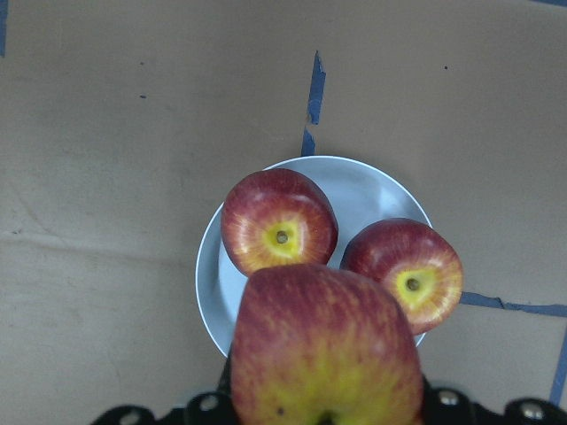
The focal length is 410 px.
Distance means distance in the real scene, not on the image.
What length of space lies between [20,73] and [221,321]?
0.777 feet

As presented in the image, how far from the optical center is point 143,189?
31.1 cm

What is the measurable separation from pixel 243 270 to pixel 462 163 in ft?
0.615

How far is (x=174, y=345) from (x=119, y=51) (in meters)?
0.228

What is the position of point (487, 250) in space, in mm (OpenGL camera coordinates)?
(157, -32, -323)

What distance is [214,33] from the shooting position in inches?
11.76

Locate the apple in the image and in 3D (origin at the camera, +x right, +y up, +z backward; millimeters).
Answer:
(326, 349), at (10, -36, -106)

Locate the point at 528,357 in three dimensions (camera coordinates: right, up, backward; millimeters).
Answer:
(197, -122, -336)

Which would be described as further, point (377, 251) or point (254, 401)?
point (377, 251)

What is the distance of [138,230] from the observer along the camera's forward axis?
12.37 inches

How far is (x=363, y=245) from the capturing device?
0.267 metres

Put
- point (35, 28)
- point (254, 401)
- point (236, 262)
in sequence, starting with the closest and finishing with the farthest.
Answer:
point (254, 401) → point (236, 262) → point (35, 28)

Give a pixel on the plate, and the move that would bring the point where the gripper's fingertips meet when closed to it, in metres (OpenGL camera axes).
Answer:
(367, 187), offset (0.048, 0.077, -0.146)

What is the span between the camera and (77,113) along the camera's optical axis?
30.3 cm

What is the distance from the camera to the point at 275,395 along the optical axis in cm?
10.2

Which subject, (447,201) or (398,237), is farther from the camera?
(447,201)

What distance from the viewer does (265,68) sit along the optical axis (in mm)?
302

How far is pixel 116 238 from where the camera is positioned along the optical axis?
1.032ft

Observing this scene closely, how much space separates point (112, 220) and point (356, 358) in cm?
25.9
